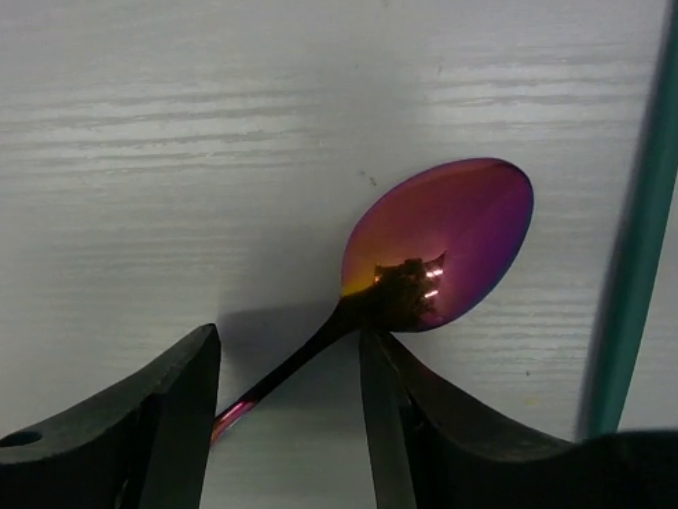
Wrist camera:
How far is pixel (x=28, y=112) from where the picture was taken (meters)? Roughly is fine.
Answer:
approximately 0.14 m
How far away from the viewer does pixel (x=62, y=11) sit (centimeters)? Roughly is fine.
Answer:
approximately 14 cm
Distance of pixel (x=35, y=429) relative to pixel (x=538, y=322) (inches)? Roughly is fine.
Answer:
approximately 5 in
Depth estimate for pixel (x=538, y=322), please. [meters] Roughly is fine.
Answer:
approximately 0.15 m
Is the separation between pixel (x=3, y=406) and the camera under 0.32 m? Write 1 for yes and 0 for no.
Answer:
1
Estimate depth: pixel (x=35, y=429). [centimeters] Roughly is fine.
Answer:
approximately 8 cm
